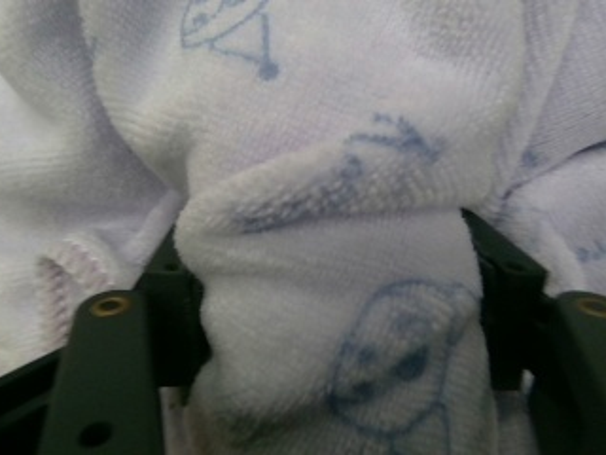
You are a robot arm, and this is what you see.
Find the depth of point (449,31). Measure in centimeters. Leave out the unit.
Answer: 8.0
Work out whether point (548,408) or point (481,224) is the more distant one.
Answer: point (481,224)
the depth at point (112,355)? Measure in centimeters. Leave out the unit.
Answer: 6.0
